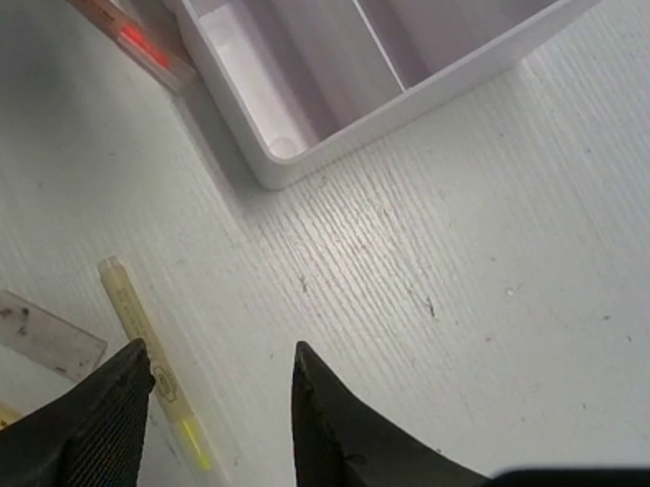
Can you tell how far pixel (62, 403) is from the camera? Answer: It's about 10 centimetres away.
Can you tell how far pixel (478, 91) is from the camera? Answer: It's about 33 centimetres away.
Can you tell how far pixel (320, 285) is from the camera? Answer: It's about 31 centimetres away.
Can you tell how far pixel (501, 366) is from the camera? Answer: It's about 32 centimetres away.
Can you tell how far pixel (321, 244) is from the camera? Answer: It's about 31 centimetres away.
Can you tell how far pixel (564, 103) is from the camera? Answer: It's about 33 centimetres away.
